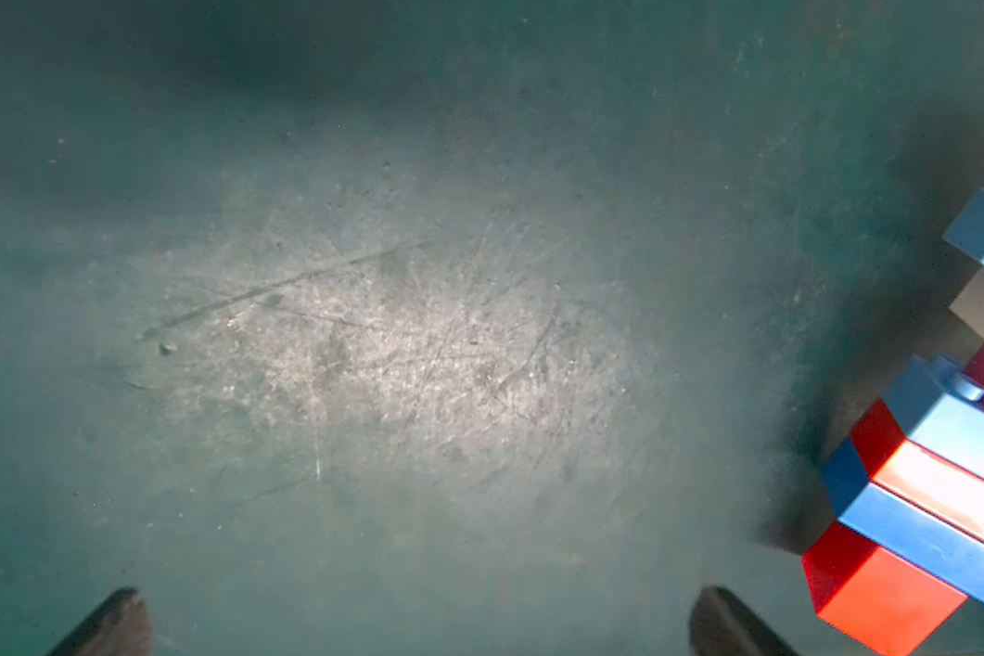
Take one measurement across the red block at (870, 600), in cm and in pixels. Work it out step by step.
Physical size ≈ 3.6 cm
Edges: (850, 636), (896, 556)
Apparent size = √((896 - 850)² + (636 - 556)²) = 92 px
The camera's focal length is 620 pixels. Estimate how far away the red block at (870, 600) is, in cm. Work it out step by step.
Distance = focal length · physical size / apparent size = 620 · 3.6 / 92 = 24.3 cm
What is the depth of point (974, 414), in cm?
20.3
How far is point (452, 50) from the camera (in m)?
0.163
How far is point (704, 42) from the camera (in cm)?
18.0
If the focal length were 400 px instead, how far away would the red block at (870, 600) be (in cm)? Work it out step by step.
Distance = focal length · physical size / apparent size = 400 · 3.6 / 92 = 15.7 cm
